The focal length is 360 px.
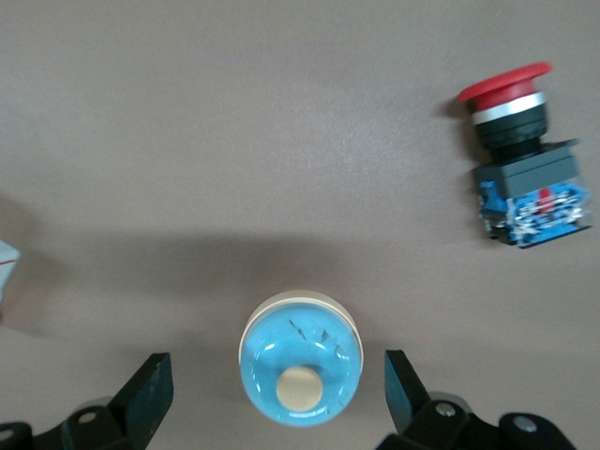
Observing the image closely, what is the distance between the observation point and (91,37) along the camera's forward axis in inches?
7.13

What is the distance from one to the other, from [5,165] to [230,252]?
0.412 ft

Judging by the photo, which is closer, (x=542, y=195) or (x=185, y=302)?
(x=542, y=195)

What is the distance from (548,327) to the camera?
0.632ft

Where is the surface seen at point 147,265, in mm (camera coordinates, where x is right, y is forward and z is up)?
(-82, 192, -21)

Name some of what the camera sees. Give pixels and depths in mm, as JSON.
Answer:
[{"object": "blue bell", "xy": [300, 372], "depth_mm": 156}]

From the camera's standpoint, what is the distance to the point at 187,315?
19.5 centimetres

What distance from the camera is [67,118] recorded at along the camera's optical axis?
18.5 centimetres

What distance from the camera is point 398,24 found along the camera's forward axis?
0.180 m

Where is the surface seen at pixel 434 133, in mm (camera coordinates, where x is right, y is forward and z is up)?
(68, 184, 47)

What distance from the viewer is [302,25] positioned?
180mm

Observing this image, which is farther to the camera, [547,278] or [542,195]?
[547,278]

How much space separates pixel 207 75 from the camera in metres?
0.183

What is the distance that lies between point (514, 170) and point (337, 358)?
0.374ft

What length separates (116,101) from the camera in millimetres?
184

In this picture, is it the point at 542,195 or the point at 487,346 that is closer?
the point at 542,195

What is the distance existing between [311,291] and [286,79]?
11.0 centimetres

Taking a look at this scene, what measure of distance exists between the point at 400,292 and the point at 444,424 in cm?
9.7
